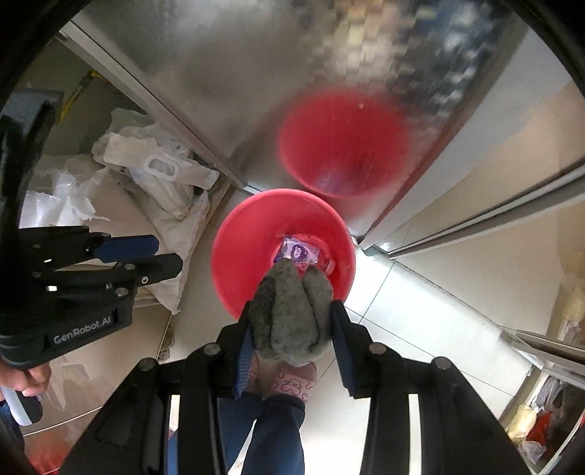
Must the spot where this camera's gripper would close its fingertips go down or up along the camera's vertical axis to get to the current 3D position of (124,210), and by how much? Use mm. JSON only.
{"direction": "up", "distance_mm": 104}

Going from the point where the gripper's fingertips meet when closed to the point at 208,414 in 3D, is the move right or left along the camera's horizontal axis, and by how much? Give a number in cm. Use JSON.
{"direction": "left", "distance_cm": 2.5}

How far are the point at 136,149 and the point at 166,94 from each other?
15.4 cm

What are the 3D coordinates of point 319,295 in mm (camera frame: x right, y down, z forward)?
(12, 24, 109)

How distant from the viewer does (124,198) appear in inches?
11.88

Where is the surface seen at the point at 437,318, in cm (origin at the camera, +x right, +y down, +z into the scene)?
(36.8, 17.9, 46.8)

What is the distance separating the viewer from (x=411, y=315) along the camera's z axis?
0.481 metres

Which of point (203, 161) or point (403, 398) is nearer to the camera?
point (403, 398)

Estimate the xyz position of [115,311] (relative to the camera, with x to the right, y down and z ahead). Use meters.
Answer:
(-0.103, 0.036, 0.093)

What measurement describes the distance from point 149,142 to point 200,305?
0.401 metres

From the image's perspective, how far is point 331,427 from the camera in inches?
18.72

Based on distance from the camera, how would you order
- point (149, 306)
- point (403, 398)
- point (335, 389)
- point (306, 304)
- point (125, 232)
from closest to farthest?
point (403, 398) < point (306, 304) < point (125, 232) < point (149, 306) < point (335, 389)

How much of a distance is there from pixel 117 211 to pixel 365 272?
529mm

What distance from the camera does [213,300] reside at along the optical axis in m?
0.515

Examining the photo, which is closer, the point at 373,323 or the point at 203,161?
the point at 203,161

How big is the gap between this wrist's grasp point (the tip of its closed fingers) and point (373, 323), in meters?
0.435

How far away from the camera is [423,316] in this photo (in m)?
0.475

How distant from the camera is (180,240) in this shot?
0.408m

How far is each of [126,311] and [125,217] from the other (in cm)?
30.6

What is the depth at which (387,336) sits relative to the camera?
486mm

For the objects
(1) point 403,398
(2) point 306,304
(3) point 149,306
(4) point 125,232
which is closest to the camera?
(1) point 403,398

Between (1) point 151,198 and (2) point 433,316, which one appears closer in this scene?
(1) point 151,198

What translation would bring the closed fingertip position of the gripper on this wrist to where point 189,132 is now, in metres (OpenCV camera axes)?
(-0.135, -0.184, 0.103)

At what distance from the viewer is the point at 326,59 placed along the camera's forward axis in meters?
0.070

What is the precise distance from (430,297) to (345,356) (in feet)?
1.692

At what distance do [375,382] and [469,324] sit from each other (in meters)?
0.620

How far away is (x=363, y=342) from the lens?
0.080 m
